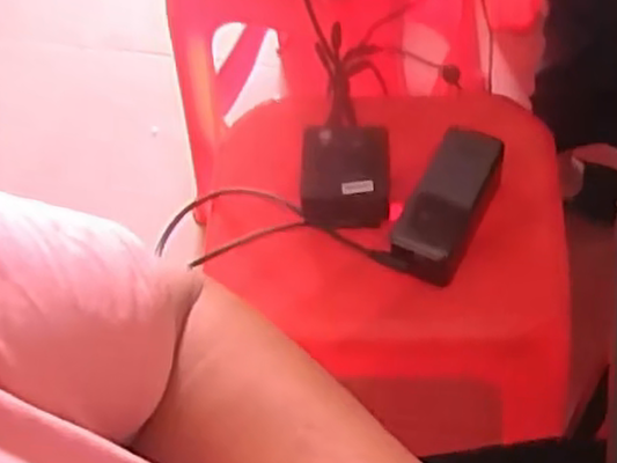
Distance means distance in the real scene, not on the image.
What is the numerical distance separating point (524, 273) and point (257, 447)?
1.361ft

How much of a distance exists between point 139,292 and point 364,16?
56.2cm

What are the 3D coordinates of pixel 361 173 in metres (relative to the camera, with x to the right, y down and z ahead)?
(0.046, -0.047, 0.679)

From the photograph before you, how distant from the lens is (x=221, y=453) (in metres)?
0.334

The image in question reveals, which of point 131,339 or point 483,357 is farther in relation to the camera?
point 483,357

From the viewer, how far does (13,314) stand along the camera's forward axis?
0.901 ft

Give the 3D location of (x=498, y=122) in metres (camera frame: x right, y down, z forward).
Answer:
(0.168, -0.096, 0.718)

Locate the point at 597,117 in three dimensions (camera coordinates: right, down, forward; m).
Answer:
(0.367, -0.145, 1.015)

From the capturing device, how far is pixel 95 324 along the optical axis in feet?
1.015

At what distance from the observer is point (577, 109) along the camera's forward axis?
1.018 meters

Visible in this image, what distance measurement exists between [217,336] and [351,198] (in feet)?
1.121

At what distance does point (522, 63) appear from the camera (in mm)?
1417

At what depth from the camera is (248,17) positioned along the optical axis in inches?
36.23

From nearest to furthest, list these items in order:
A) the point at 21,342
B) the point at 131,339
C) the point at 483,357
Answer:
the point at 21,342
the point at 131,339
the point at 483,357

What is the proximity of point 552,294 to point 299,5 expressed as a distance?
41.8 cm

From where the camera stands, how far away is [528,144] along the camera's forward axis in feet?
2.291

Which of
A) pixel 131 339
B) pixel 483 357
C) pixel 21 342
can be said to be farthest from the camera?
pixel 483 357

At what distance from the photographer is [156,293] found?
34.9 centimetres

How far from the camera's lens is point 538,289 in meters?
0.682

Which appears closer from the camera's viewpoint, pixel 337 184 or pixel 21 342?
pixel 21 342

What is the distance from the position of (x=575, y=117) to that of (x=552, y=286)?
16.51 inches

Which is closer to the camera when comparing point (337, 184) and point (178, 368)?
point (178, 368)

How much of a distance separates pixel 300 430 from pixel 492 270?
39.7 centimetres
